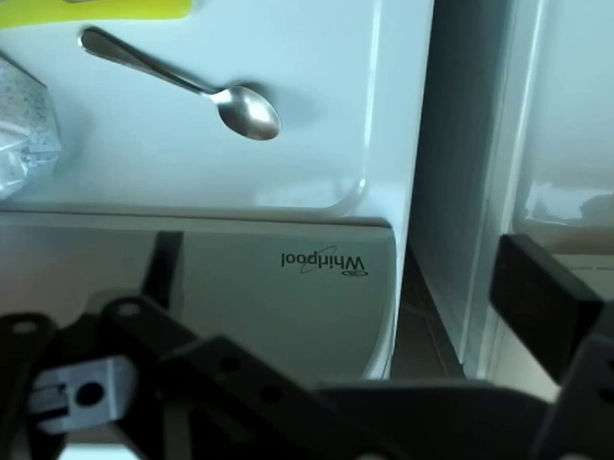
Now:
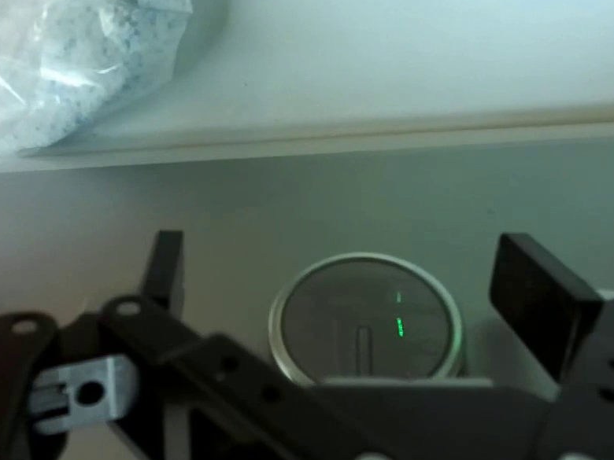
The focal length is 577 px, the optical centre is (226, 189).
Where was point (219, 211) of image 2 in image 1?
[67, 262]
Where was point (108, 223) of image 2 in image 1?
[12, 264]
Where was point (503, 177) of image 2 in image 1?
[201, 256]
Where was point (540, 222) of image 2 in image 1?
[204, 285]
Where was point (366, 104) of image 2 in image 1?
[156, 201]
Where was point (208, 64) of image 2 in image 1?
[73, 171]
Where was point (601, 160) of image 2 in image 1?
[247, 252]
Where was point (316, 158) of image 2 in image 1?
[122, 233]
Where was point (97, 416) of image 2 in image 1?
on the gripper
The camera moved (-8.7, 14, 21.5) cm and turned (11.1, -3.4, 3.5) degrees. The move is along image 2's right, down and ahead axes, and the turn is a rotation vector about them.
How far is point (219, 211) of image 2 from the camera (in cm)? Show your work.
Match in image 1: (67, 262)
Lens distortion: small
Corrected for the turn = (67, 262) rotated by (-11.1, 3.4, -3.5) degrees = (105, 387)
Disparity in y = 387 − 211 = 176 px
Pixels from centre = 387 − 189 = 198 px
Depth = (focal length × move down − pixels from centre × move ahead) ÷ disparity = (577 × 14 − 198 × 21.5) ÷ 176 = (8078 − 4257) ÷ 176 = 3821 ÷ 176 = 21.7 cm
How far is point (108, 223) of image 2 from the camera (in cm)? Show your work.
Match in image 1: (12, 264)
Lens distortion: small
Corrected for the turn = (12, 264) rotated by (-11.1, 3.4, -3.5) degrees = (50, 392)
Disparity in y = 392 − 223 = 169 px
Pixels from centre = 392 − 189 = 203 px
Depth = (focal length × move down − pixels from centre × move ahead) ÷ disparity = (577 × 14 − 203 × 21.5) ÷ 169 = (8078 − 4364.5) ÷ 169 = 3713.5 ÷ 169 = 22.0 cm
